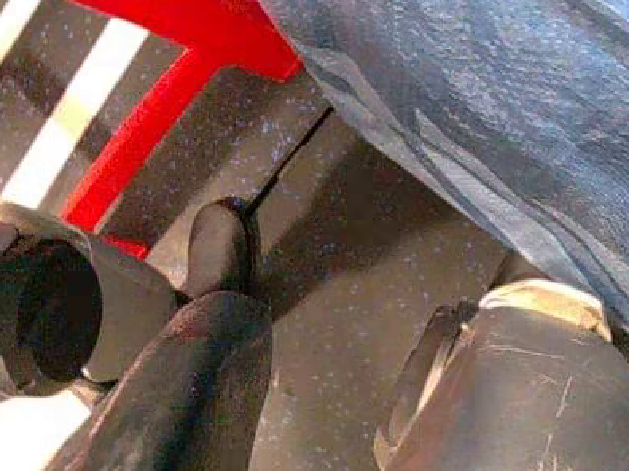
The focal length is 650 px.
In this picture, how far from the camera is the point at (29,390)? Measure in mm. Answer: Looking through the camera, the point at (29,390) is about 347mm away.
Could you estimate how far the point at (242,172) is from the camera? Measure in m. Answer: Measured from the camera, the point at (242,172) is 0.699m away.
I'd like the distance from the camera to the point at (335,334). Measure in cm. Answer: The point at (335,334) has a depth from the camera of 66.9cm.
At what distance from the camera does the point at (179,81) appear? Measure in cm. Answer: In camera coordinates, the point at (179,81) has a depth of 58.0cm.
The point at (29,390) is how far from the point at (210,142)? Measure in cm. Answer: Measured point to point, the point at (210,142) and the point at (29,390) are 40.9cm apart.
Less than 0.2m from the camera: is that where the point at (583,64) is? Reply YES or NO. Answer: YES
